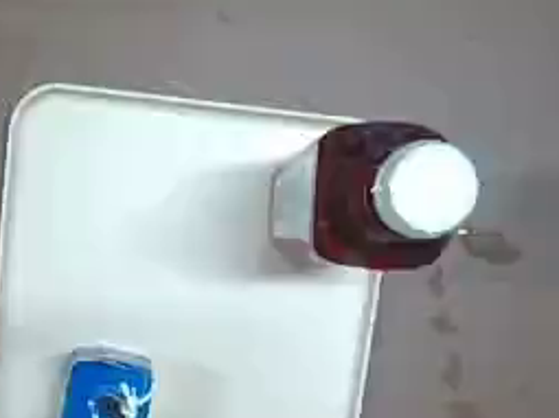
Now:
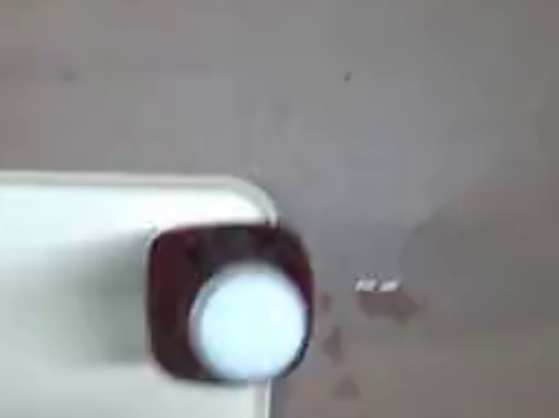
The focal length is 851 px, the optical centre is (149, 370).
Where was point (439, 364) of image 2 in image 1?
[531, 308]
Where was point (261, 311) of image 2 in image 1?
[444, 176]
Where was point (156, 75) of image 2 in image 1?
[302, 21]
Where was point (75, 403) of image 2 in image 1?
[197, 313]
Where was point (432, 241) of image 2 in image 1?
[535, 194]
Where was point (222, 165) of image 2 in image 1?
[352, 107]
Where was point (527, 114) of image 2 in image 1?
out of view
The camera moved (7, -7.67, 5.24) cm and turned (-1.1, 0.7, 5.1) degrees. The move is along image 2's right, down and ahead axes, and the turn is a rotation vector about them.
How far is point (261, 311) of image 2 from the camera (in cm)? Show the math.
In image 1: (444, 176)
Lens distortion: small
Corrected for the turn = (444, 176) rotated by (1.1, -0.7, -5.1) degrees = (415, 135)
Disparity in y = 135 − 311 = -176 px
Pixels from centre = 135 − 370 = -235 px
Depth = (focal length × move down − pixels from centre × move ahead) / disparity = (851 × (-7.67) − (-235) × 5.24) / (-176) = (-6527.17 − (-1231.4)) / (-176) = -5295.77 / (-176) = 30.1 cm
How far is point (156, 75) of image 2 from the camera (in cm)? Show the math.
In image 1: (302, 21)
Lens distortion: small
Corrected for the turn = (302, 21) rotated by (1.1, -0.7, -5.1) degrees = (260, -9)
Disparity in x = 260 − 156 = 104 px
Pixels from centre = 260 − 149 = 111 px
Depth = (focal length × move right − pixels from centre × move ahead) / disparity = (851 × 7 − 111 × 5.24) / 104 = (5957 − 581.64) / 104 = 5375.36 / 104 = 51.7 cm
